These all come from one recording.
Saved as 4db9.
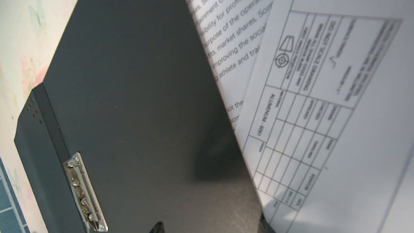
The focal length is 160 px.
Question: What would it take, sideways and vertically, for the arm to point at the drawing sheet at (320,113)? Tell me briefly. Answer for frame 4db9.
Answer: That's 5.3 centimetres to the right and 6.4 centimetres up.

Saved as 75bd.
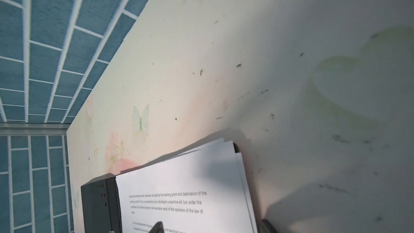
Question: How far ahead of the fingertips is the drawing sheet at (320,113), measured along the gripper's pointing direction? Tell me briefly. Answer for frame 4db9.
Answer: It's 0.8 centimetres.

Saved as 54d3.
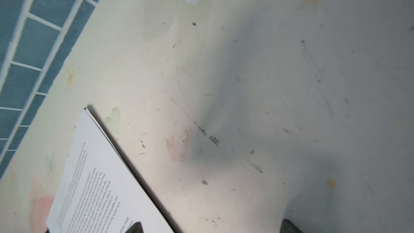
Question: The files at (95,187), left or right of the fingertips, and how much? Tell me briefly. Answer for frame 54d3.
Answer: Probably 14.1 centimetres to the left.

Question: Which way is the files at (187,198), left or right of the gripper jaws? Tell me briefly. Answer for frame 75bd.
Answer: My answer: left.

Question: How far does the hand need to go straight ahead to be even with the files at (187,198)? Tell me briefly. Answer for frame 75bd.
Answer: 3.6 centimetres in the pointing direction.

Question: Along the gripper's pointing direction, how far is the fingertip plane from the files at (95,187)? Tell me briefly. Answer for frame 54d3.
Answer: 9.1 centimetres or so.

